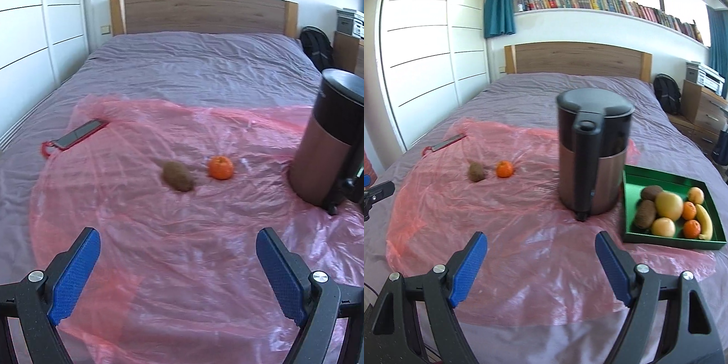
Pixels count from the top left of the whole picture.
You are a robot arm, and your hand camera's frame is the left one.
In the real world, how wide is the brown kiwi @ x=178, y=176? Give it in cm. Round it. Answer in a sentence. The real-world width of the brown kiwi @ x=178, y=176 is close to 5 cm.
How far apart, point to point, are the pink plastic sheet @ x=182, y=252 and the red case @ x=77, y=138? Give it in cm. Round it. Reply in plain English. Straight-line distance, the pink plastic sheet @ x=182, y=252 to the red case @ x=77, y=138: 43 cm.
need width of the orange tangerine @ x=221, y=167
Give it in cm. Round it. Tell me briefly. In reality, the orange tangerine @ x=221, y=167 is 5 cm wide.
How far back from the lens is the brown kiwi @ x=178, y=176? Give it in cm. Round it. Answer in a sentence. In camera coordinates, the brown kiwi @ x=178, y=176 has a depth of 40 cm.
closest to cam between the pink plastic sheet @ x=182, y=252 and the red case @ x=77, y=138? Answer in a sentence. Out of the pink plastic sheet @ x=182, y=252 and the red case @ x=77, y=138, closest to the camera is the pink plastic sheet.
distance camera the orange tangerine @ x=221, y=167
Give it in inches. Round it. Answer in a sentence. The camera is separated from the orange tangerine @ x=221, y=167 by 16 in.
